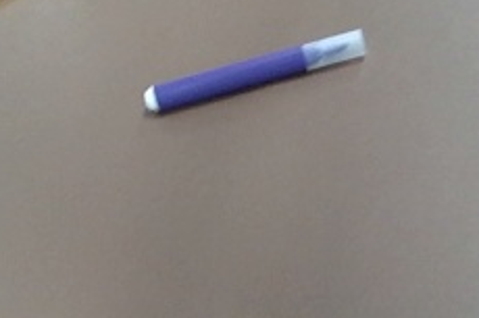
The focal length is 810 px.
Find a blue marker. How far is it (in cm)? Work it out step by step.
Location: (205, 86)
Edge pixels: (144, 103), (363, 42)
Apparent size = √((363 - 144)² + (103 - 42)²) = 227 px
True size ≈ 13.3 cm
Distance from the camera = focal length × true size / apparent size = 810 × 13.3 / 227 = 47.5 cm
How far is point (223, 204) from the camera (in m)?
0.421
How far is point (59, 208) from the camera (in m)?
0.446
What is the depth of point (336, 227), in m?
0.394
